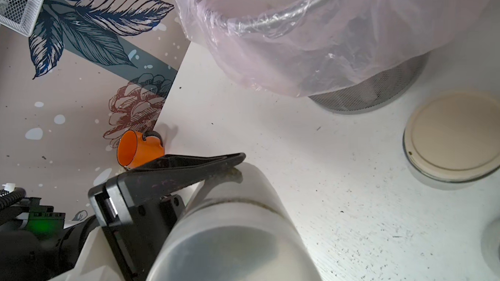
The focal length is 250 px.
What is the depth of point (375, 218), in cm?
35.8
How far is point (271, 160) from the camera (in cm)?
47.1
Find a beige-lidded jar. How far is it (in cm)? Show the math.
Pixel: (461, 137)
Opposite edges: (461, 91), (461, 182)
Size in the image = 182 - 91 = 91 px
Real size ≈ 7.9 cm
Distance = focal length · real size / size in the image = 250 · 7.9 / 91 = 21.7 cm
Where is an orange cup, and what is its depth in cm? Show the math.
Pixel: (138, 149)
Opposite edges: (116, 155), (160, 138)
Size in the image = √((160 - 116)² + (155 - 138)²) = 47 px
Real size ≈ 11.6 cm
Distance = focal length · real size / size in the image = 250 · 11.6 / 47 = 61.7 cm
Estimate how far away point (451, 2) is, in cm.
17.6
